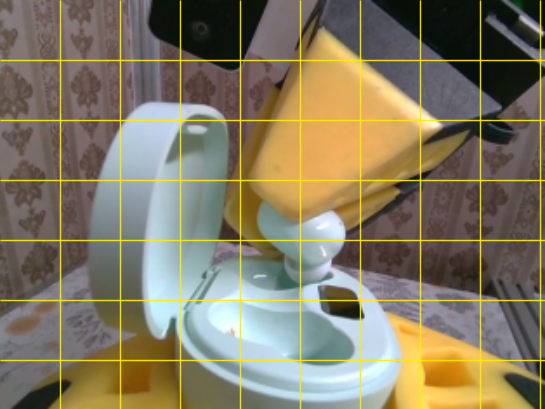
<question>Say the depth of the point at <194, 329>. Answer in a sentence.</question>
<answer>I'd estimate 71 mm.</answer>
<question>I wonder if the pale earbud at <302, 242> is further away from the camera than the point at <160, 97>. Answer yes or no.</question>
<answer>no</answer>
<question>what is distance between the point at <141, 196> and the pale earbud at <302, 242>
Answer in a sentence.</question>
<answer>I'd say 37 mm.</answer>
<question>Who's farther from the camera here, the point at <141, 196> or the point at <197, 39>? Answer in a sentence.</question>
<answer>That would be the point at <197, 39>.</answer>
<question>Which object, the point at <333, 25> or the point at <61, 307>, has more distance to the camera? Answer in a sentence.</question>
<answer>The point at <61, 307> is further away.</answer>
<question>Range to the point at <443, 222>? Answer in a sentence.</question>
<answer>That's 696 mm.</answer>
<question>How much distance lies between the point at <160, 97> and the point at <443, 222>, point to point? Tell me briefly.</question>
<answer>Just about 616 mm.</answer>
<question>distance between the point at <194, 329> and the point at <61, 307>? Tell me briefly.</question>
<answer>approx 585 mm</answer>
